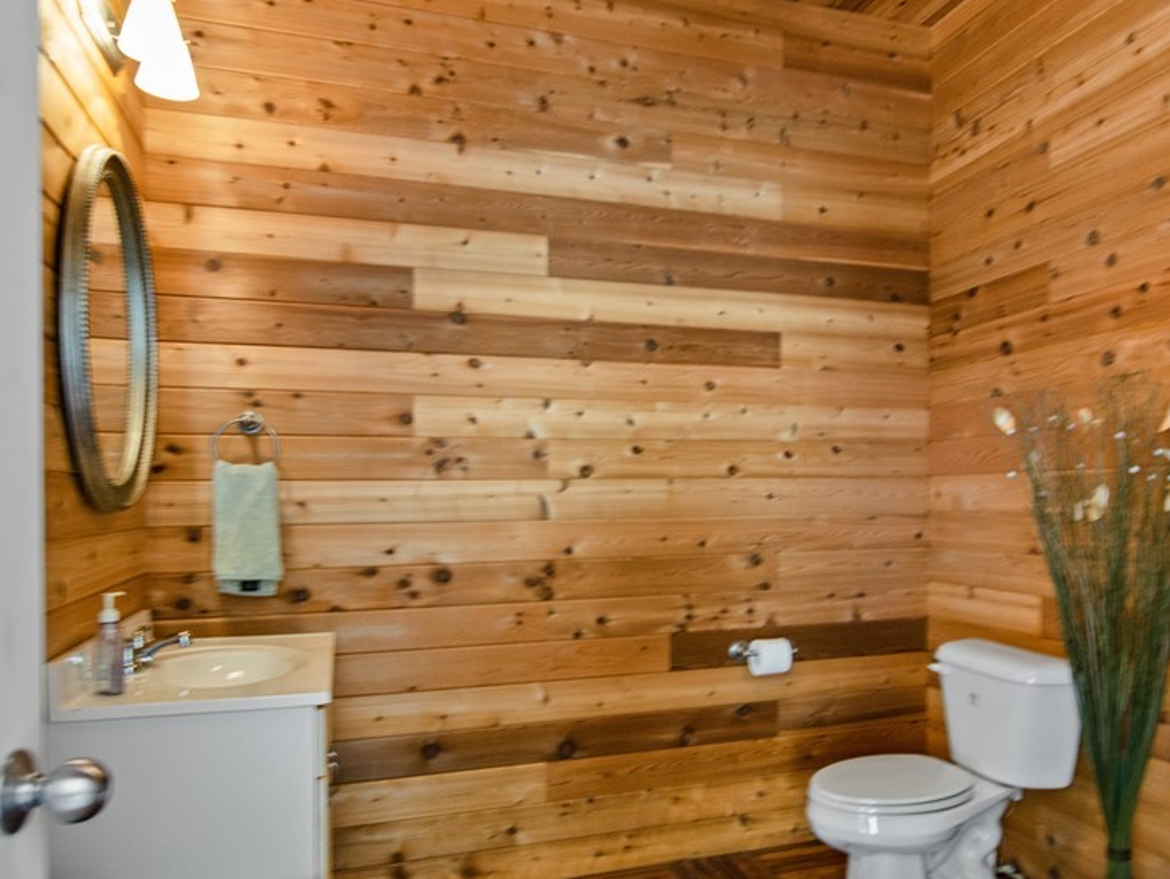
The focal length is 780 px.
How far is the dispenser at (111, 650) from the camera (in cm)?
151.5
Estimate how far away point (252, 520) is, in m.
2.07
